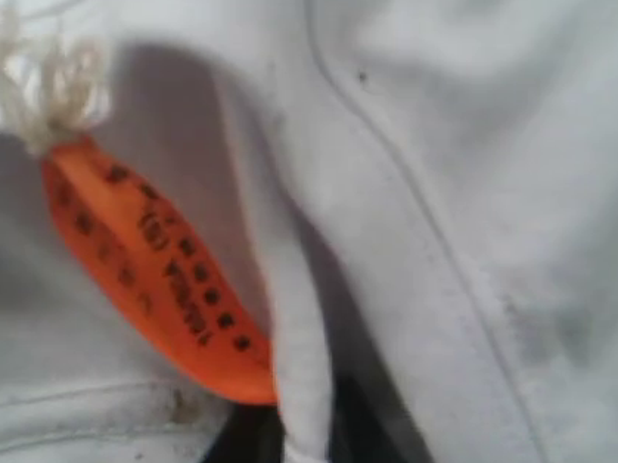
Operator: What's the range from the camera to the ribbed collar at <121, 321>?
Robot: I can't spot any ribbed collar.
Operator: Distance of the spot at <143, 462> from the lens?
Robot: approx. 12.2 cm
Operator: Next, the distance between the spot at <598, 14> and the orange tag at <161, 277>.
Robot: approx. 7.3 cm
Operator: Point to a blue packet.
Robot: There isn't a blue packet in this view.
